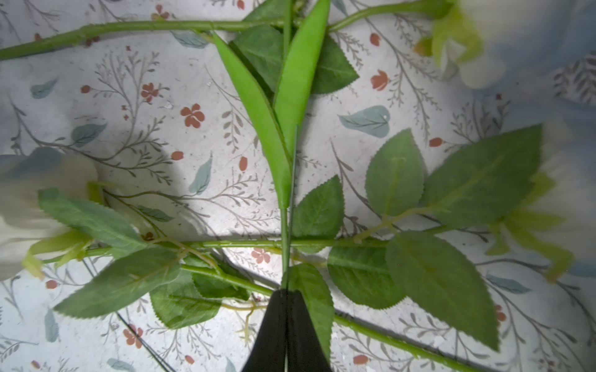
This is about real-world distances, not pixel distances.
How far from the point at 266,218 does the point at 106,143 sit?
0.425 feet

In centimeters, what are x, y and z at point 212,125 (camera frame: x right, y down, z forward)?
(-5.4, -3.7, 14.7)

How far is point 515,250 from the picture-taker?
0.136 m

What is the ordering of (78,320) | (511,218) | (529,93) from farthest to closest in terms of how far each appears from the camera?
(78,320) → (529,93) → (511,218)

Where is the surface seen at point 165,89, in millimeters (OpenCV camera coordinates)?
(-87, -61, 148)

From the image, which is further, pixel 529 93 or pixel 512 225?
pixel 529 93

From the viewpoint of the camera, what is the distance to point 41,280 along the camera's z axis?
0.552ft

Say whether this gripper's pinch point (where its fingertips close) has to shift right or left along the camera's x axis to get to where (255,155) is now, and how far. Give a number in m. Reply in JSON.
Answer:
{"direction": "left", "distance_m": 0.024}

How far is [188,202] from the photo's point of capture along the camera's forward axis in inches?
6.02

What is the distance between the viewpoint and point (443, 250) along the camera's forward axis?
10.6 centimetres

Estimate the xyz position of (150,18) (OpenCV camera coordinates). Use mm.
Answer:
(-96, -106, 145)

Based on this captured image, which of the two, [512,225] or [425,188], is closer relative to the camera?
[512,225]

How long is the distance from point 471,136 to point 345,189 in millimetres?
85

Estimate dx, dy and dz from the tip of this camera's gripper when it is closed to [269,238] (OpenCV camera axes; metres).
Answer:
(-0.015, -0.013, 0.054)

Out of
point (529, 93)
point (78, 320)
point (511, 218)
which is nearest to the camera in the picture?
point (511, 218)

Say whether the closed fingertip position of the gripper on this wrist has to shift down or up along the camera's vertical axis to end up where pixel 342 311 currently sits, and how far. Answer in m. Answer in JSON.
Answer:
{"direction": "down", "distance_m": 0.036}

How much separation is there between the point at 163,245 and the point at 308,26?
0.164 m

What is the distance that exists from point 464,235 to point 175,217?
20.1 cm

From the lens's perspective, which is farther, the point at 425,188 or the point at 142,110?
the point at 142,110

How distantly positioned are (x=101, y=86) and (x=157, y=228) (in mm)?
105

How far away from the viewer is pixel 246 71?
125mm

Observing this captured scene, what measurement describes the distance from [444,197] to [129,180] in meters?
0.211

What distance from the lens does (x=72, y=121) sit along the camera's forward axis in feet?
0.512

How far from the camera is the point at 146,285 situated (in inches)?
4.77

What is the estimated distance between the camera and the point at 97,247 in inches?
6.22

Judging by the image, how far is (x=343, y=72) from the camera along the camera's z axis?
0.136m

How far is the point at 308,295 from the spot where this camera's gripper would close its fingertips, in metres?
0.035
